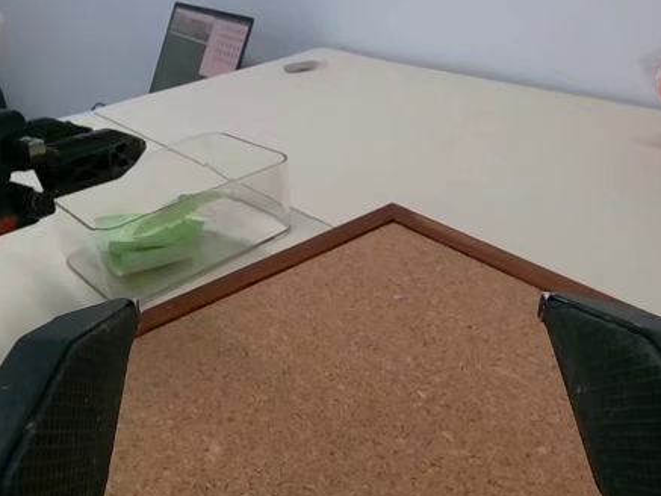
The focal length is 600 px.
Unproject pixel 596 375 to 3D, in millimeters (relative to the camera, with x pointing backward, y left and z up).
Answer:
(-88, -38, -18)

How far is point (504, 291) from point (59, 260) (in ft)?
0.996

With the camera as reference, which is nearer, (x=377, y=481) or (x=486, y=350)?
(x=377, y=481)

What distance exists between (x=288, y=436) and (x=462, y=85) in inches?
22.23

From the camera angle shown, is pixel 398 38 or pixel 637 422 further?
pixel 398 38

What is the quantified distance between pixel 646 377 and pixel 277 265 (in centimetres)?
29.7

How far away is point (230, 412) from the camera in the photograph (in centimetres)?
26.0

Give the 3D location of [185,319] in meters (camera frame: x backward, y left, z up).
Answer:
(-0.322, 0.081, -0.040)

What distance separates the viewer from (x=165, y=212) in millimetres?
368

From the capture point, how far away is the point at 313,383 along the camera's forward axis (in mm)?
275

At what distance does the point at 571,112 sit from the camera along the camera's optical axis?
1.981 ft

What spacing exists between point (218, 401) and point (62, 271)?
7.93 inches

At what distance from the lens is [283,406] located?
0.864 feet

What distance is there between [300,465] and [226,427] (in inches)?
1.54

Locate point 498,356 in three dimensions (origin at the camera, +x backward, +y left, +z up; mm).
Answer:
(-288, -79, -51)

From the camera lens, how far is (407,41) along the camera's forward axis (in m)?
0.804

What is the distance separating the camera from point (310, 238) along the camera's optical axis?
1.283 ft

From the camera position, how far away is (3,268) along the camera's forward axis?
0.410 m

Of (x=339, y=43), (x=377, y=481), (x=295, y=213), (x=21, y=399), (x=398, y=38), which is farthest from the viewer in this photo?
(x=339, y=43)

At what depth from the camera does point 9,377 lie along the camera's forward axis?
66 mm

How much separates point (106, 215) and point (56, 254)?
0.155ft

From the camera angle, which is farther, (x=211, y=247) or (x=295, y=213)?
(x=295, y=213)

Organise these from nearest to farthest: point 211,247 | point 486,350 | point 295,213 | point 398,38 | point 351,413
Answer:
point 351,413 < point 486,350 < point 211,247 < point 295,213 < point 398,38
